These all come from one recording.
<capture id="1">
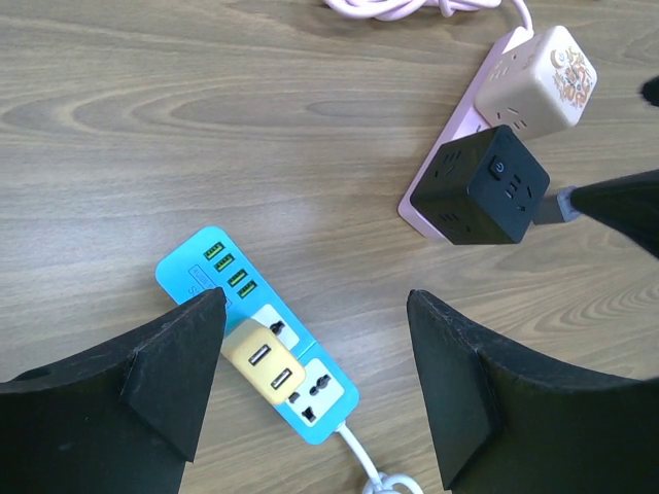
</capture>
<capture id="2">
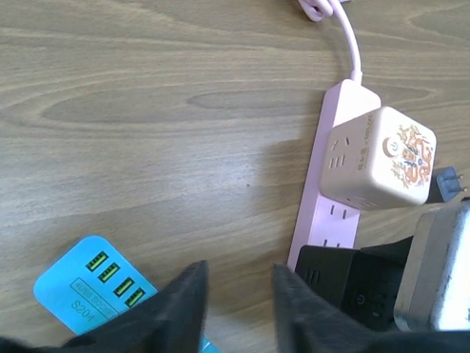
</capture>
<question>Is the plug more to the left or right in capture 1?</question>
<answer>right</answer>
